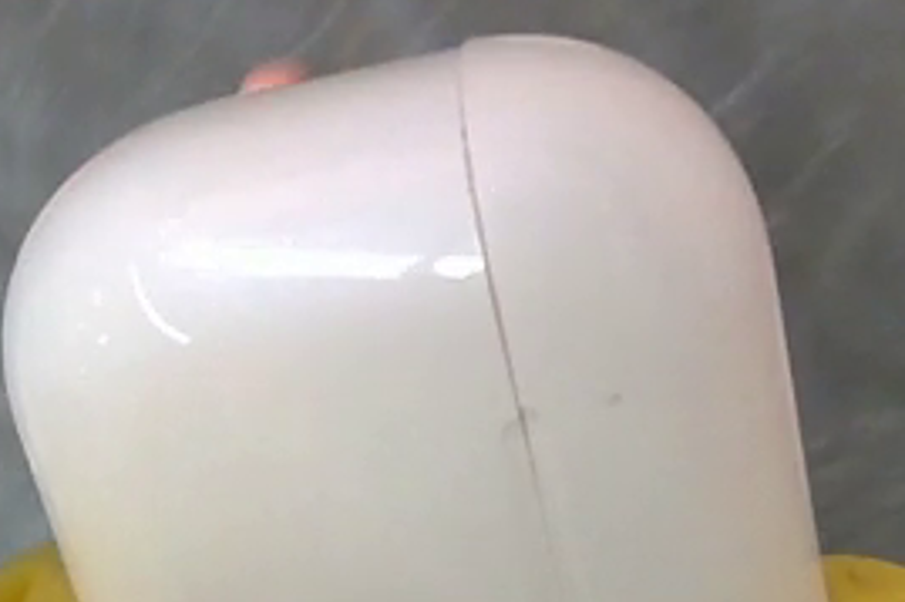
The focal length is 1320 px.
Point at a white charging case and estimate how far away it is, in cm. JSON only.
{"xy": [402, 391], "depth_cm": 7.1}
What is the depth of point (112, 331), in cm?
7.2
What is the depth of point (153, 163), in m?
0.076
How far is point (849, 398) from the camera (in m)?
0.255
